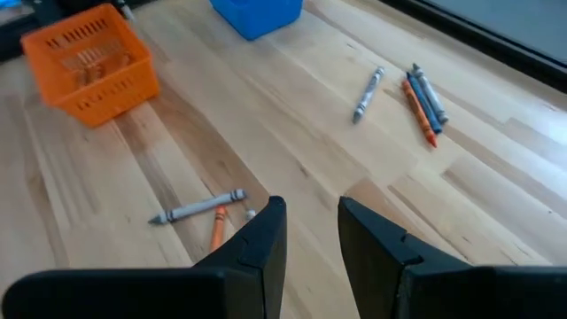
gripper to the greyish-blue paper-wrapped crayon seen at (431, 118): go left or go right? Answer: right
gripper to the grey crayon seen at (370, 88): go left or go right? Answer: right
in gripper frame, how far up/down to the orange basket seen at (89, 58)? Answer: up 0.049 m
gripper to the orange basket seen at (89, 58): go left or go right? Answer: left
